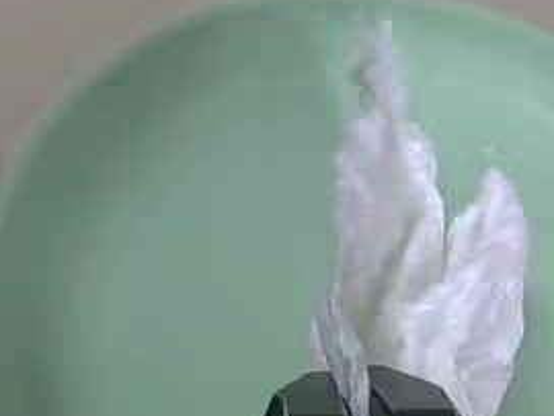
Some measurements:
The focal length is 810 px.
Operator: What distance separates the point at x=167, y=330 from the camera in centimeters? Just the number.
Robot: 15.9
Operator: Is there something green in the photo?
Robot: Yes, there is.
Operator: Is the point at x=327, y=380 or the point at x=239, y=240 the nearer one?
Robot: point at x=327, y=380
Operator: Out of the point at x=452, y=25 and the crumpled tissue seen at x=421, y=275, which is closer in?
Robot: crumpled tissue seen at x=421, y=275
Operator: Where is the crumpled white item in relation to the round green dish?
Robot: The crumpled white item is over the green dish.
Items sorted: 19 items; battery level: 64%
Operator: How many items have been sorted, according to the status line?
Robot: 19 items
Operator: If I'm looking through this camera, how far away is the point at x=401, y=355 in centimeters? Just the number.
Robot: 11.2
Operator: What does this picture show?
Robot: A close-up view of a crumpled white tissue over a round green plate, with dark gripper tips at the bottom edge.
